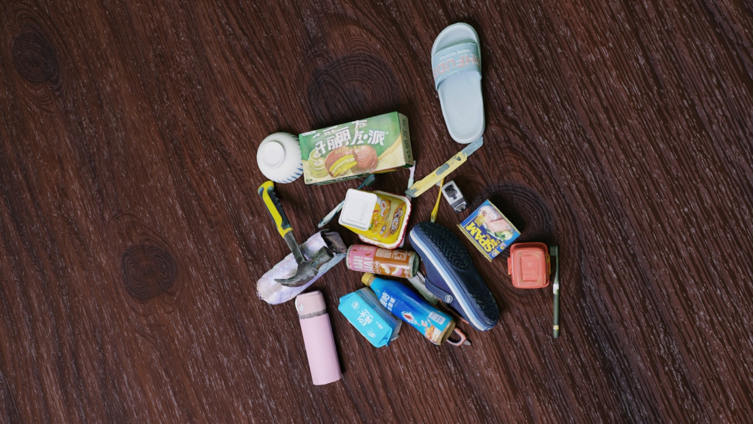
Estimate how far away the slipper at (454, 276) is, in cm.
109.8
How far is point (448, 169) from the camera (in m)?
1.121
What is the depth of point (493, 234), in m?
1.064
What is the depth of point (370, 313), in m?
1.113
